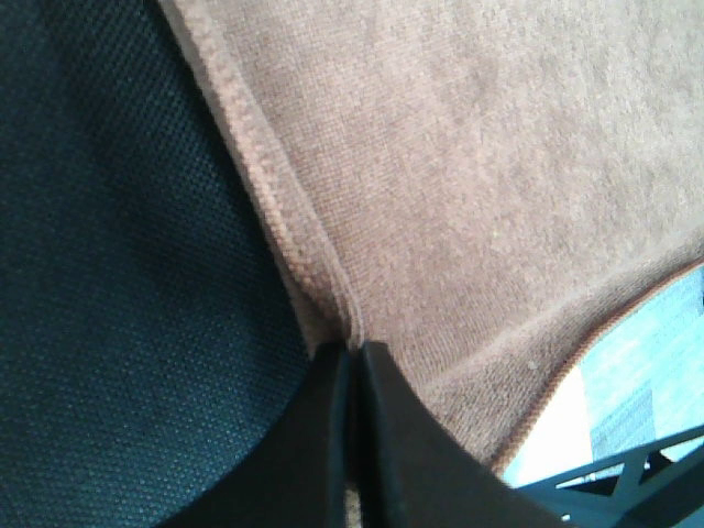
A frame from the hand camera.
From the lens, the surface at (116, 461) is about 125 mm away.
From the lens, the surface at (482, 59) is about 176 mm away.
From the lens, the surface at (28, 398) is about 114 mm away.
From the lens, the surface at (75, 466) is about 120 mm away.
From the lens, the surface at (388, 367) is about 103 mm away.
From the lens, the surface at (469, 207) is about 172 mm away.
